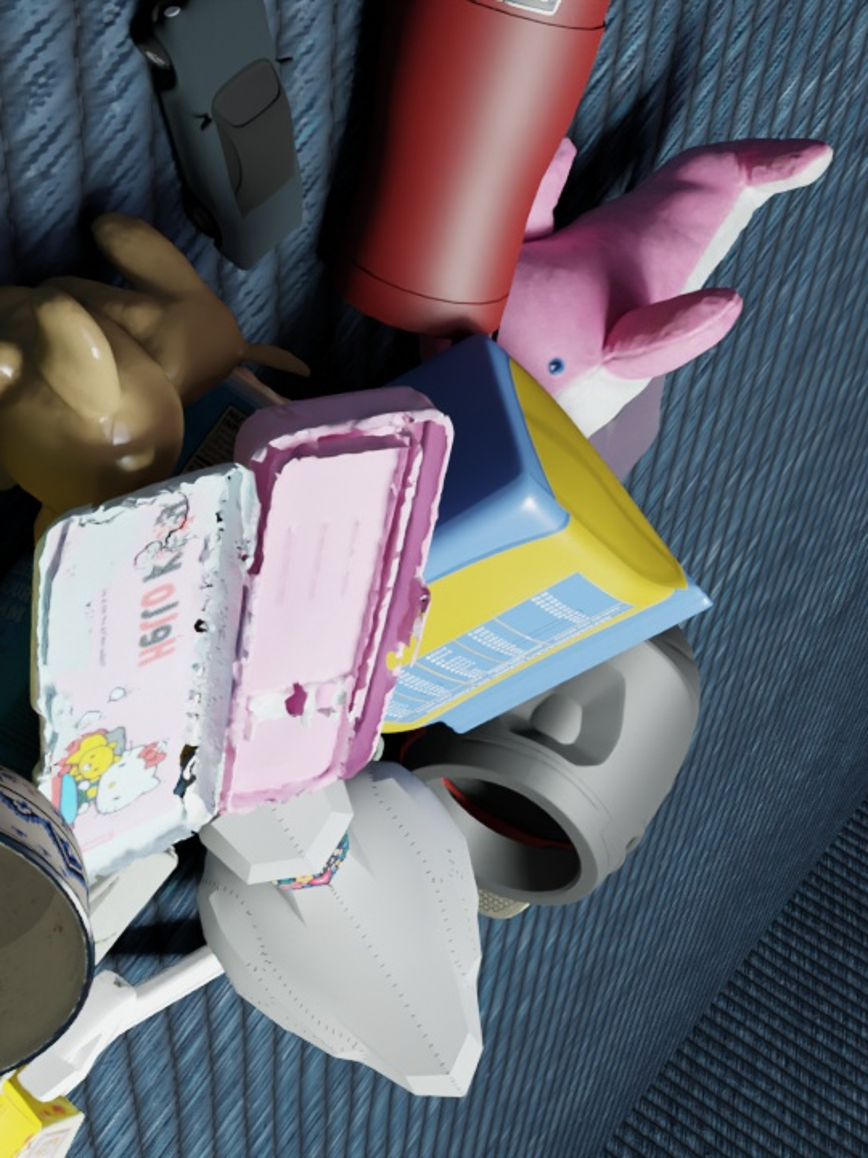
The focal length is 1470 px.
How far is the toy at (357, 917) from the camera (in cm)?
74.3
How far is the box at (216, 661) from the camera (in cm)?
52.7
